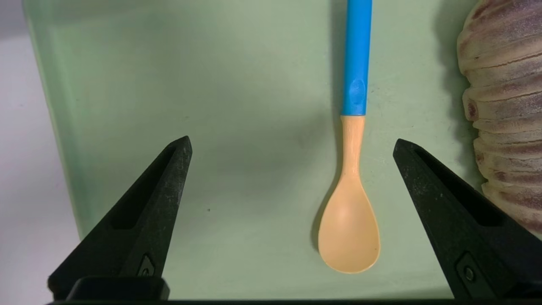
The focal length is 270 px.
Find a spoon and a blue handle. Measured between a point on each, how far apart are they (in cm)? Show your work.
Spoon: at (349, 238), depth: about 18.1 cm
Blue handle: at (358, 90), depth: about 16.2 cm
Offset across the image: about 9.4 cm
Depth offset = 18.1 - 16.2 = 1.9 cm
Distance = sqrt(offset across the image^2 + depth offset^2) = sqrt(9.4^2 + 1.9^2) = 9.6 cm
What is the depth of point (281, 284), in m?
0.194
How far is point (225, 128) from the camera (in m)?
0.184
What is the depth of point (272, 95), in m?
0.180
